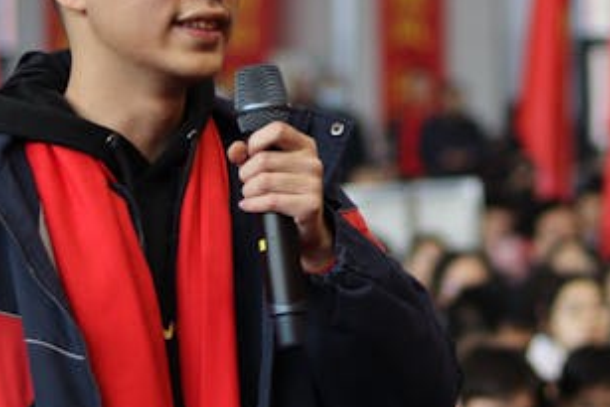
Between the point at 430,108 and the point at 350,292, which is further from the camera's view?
the point at 430,108

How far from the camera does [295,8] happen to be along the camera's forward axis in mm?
17105

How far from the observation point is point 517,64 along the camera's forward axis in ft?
53.3

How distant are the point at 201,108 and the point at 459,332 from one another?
4205 millimetres

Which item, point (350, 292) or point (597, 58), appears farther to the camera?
point (597, 58)

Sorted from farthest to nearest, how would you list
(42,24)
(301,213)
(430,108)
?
(42,24), (430,108), (301,213)

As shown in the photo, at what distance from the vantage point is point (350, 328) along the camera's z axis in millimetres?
1798

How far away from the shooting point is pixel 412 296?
72.6 inches

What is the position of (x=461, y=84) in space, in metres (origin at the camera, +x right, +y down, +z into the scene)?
(1.06, -0.81, 15.96)

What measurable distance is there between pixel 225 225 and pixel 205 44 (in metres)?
0.15

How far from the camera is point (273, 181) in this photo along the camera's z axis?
1729 mm

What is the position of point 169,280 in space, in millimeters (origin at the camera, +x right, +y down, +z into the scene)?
(-108, 62, 1892)

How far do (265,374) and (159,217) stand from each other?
16 cm

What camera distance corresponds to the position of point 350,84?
1656 centimetres

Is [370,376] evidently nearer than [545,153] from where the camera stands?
Yes

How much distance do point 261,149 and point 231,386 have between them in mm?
222

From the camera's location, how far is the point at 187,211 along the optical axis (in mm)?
1890

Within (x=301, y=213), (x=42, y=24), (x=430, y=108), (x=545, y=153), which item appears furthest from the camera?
(x=42, y=24)

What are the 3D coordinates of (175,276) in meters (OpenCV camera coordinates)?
(-0.10, 0.06, 1.89)

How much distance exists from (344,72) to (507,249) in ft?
24.4

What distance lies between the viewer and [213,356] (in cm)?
185

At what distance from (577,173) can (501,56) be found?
181cm

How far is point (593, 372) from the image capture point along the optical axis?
16.0 ft
